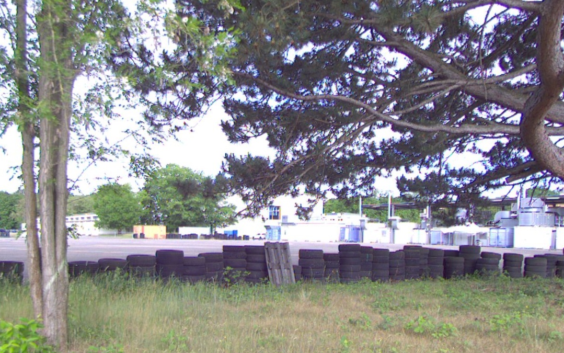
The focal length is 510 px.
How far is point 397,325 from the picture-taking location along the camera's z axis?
6.40 meters

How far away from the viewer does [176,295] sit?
8.44 meters

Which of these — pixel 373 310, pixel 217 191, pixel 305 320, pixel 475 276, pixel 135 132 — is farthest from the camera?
pixel 475 276

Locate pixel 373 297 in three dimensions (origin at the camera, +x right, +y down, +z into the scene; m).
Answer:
(1.38, 1.78, 7.90)

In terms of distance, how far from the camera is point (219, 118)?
10.0 metres

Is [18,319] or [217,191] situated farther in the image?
[217,191]

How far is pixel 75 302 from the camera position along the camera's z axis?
24.2 ft

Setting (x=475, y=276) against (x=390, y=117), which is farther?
(x=475, y=276)

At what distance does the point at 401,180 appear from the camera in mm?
19854

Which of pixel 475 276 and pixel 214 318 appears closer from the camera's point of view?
pixel 214 318

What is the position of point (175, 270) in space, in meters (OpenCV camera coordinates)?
(-2.31, 1.94, 10.80)

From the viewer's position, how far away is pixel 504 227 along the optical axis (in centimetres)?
7582

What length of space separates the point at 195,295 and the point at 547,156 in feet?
24.3

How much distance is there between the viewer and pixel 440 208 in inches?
729

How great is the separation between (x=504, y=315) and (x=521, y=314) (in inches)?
15.4

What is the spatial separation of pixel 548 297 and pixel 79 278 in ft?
28.0

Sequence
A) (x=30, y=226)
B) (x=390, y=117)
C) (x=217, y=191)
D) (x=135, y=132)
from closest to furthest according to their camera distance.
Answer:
(x=30, y=226), (x=135, y=132), (x=217, y=191), (x=390, y=117)

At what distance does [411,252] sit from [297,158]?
6.87 m

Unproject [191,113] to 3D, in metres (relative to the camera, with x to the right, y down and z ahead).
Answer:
(-1.56, -1.02, 8.80)

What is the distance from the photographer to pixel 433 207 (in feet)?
57.6

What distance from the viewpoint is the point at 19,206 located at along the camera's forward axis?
4836 mm

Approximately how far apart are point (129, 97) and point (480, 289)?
8.74 meters

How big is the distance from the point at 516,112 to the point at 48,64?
869 cm
